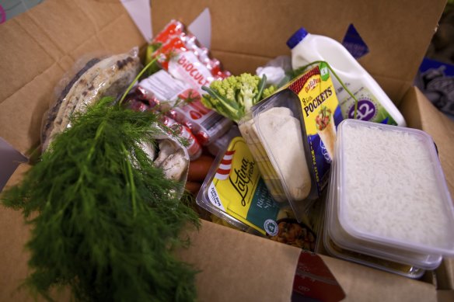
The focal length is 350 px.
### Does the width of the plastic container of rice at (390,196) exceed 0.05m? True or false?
true

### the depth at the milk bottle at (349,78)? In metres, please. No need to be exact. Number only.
0.50

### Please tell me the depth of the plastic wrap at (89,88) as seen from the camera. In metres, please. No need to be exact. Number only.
0.44

